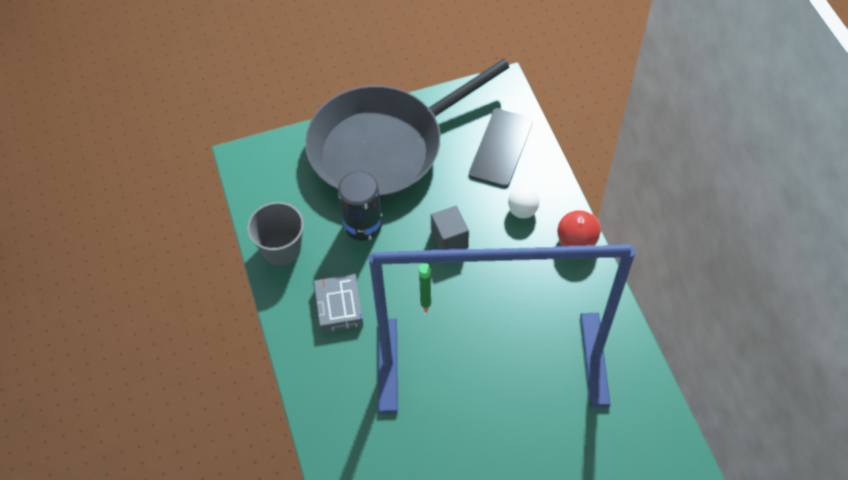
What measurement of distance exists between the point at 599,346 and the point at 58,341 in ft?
5.237

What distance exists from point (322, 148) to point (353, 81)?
1218mm

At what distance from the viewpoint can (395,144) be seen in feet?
5.938

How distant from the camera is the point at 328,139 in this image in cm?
181.8

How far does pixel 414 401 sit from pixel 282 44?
1774mm

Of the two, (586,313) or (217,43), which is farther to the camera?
(217,43)

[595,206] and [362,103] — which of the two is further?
[595,206]

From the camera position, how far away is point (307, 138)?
177.0 centimetres

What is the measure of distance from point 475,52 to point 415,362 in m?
1.635

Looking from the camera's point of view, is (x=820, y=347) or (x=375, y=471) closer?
(x=375, y=471)

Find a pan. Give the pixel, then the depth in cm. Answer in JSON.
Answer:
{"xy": [382, 133], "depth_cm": 182.3}

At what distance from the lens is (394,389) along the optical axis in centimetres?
156.2

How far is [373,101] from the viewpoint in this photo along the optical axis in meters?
1.840

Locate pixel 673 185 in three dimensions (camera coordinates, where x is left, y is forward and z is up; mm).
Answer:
(-513, 2054, 112)

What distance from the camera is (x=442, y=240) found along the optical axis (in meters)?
1.649

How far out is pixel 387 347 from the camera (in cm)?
151.3

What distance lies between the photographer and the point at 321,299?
1627 mm

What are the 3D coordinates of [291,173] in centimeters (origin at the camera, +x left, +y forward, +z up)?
(23.7, 178.7, 11.9)

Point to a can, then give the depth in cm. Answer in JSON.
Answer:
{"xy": [360, 205], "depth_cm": 161.2}
